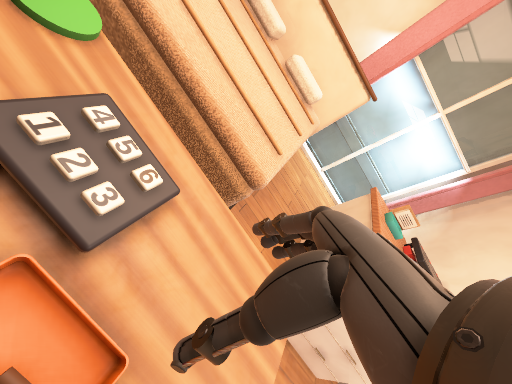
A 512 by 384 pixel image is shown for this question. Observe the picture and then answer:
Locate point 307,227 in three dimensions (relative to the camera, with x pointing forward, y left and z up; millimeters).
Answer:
(125, -31, -21)

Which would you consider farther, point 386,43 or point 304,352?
point 386,43

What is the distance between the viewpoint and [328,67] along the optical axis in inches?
82.76

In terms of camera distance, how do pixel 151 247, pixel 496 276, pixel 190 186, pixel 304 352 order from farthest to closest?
1. pixel 496 276
2. pixel 304 352
3. pixel 190 186
4. pixel 151 247

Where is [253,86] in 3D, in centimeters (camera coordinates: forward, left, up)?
(122.9, 1.5, 62.3)

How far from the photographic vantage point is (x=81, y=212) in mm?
240

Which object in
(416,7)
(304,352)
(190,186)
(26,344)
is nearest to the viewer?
(26,344)

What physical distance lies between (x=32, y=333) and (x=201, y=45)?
1123 millimetres

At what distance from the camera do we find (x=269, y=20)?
5.805ft

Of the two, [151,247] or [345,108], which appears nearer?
[151,247]

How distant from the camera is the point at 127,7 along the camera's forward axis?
2.704ft

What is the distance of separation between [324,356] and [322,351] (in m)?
0.050

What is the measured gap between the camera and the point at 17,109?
0.232 metres

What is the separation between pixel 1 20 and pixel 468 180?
3.474m

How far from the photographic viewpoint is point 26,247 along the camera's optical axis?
22.1 centimetres

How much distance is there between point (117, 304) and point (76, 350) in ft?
0.167

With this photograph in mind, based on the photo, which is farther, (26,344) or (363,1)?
(363,1)

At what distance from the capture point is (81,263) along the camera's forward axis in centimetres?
24.8

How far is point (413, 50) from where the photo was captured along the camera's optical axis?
6.778 ft

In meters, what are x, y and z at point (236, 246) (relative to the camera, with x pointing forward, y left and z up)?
(0.438, 0.041, -0.115)

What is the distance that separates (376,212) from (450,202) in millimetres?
1601

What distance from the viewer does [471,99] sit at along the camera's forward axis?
216.0 cm

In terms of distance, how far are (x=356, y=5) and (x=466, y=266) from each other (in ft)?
9.589
